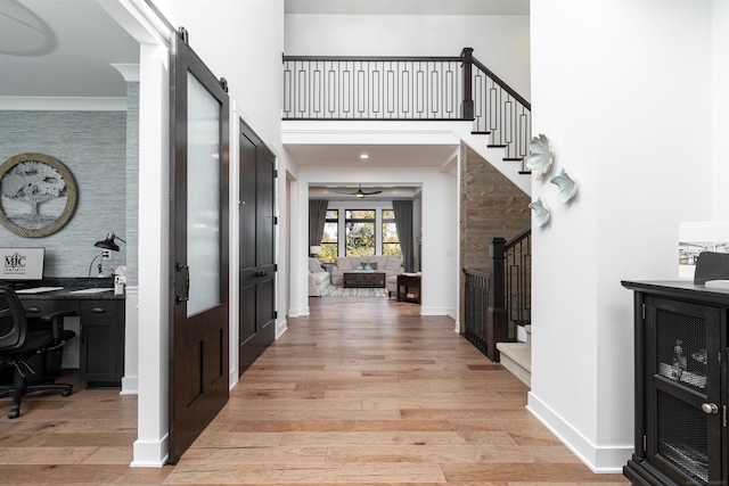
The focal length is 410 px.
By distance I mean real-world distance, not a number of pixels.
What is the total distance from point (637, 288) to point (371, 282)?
392 inches

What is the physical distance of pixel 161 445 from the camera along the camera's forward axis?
2189mm

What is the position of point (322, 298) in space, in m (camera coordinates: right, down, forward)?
(-0.96, 1.28, 9.35)

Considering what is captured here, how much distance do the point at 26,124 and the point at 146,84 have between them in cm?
291

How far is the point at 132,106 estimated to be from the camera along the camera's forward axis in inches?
133

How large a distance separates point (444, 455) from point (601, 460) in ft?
2.65

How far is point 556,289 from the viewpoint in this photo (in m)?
2.57

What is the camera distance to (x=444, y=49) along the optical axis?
7.17 meters

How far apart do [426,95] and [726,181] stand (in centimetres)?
485

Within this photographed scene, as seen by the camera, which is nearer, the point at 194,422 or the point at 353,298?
the point at 194,422

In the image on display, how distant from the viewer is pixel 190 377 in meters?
2.39

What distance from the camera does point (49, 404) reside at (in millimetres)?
3070

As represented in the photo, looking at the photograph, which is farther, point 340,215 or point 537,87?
point 340,215

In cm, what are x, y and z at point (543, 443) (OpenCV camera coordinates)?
(107, 119, 242)

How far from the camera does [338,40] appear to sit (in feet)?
23.4

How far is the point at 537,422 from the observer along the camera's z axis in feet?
8.87

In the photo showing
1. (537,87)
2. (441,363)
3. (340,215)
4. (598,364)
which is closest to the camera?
(598,364)

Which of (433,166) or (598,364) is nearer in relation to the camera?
(598,364)

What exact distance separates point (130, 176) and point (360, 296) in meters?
6.93

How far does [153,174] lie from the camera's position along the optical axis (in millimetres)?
2178

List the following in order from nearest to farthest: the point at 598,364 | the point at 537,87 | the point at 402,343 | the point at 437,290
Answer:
the point at 598,364 < the point at 537,87 < the point at 402,343 < the point at 437,290

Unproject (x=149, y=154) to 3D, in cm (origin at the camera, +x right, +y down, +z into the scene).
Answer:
(-115, -48, 218)

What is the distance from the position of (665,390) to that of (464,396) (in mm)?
1632
